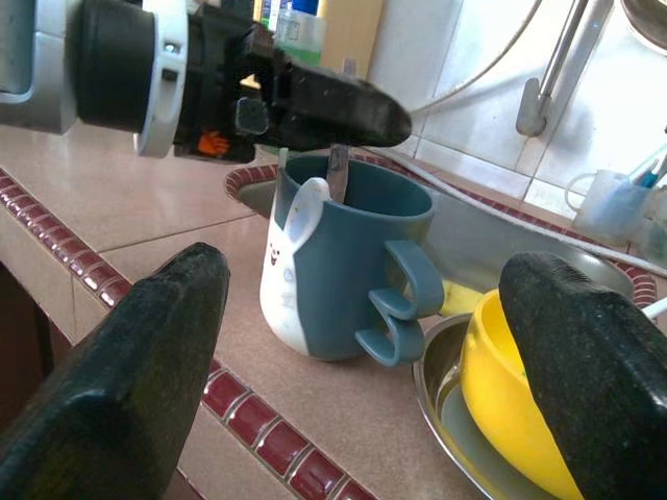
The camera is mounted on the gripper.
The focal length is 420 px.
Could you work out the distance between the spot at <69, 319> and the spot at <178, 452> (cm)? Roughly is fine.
roughly 26 centimeters
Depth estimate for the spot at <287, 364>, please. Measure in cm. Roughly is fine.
roughly 22 centimeters
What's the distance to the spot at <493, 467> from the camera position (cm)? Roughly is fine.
roughly 17 centimeters
